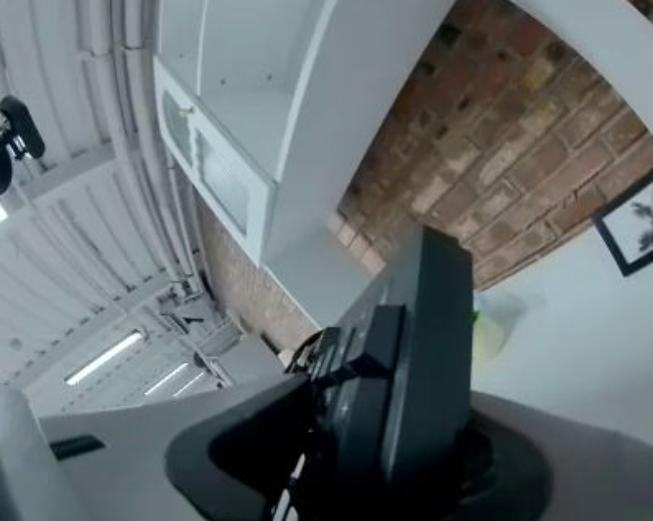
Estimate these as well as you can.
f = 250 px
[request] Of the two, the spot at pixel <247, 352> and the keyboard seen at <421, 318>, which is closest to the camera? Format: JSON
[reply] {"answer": "keyboard seen at <421, 318>"}
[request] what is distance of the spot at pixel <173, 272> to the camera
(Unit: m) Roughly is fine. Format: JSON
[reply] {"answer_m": 2.50}
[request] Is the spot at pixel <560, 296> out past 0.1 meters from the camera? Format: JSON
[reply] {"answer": true}
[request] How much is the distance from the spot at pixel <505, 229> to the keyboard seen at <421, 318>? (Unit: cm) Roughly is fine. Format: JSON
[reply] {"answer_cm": 52}
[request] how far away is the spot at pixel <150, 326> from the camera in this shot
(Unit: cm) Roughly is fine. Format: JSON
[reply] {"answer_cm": 357}
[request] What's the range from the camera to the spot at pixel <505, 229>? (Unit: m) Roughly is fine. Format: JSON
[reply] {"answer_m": 0.45}
